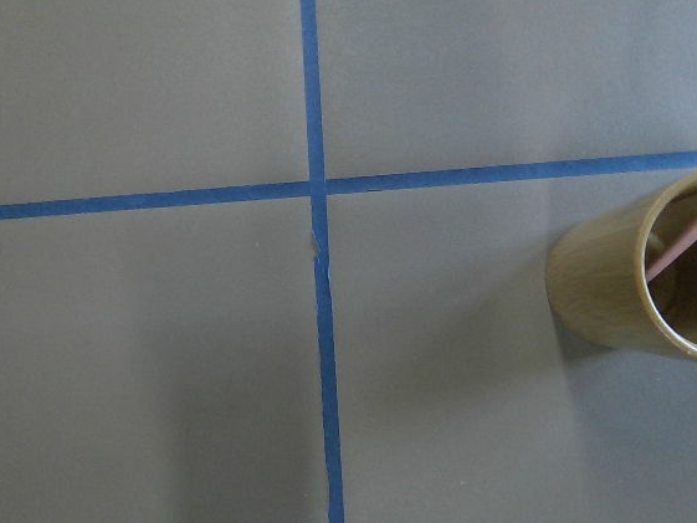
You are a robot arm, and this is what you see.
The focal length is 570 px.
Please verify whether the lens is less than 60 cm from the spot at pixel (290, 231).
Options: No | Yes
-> Yes
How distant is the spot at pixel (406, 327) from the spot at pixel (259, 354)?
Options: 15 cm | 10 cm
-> 10 cm
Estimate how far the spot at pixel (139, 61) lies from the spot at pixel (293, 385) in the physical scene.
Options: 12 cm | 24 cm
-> 24 cm
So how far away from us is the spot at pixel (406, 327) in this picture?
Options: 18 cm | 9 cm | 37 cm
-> 37 cm
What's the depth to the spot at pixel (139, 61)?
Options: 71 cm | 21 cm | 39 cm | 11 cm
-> 39 cm
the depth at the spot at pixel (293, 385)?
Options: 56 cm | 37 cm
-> 37 cm
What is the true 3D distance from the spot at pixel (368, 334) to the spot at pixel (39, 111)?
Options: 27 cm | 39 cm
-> 27 cm
